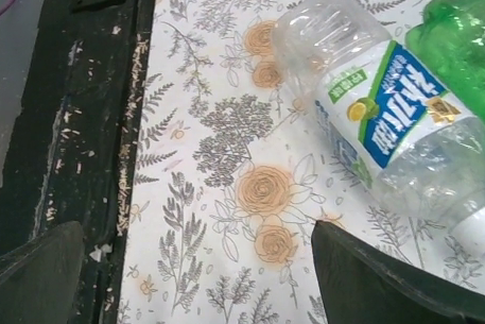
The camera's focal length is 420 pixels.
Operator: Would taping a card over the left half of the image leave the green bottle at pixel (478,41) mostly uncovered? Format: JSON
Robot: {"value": "yes"}
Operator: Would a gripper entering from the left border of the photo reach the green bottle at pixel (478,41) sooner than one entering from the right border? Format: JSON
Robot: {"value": "no"}
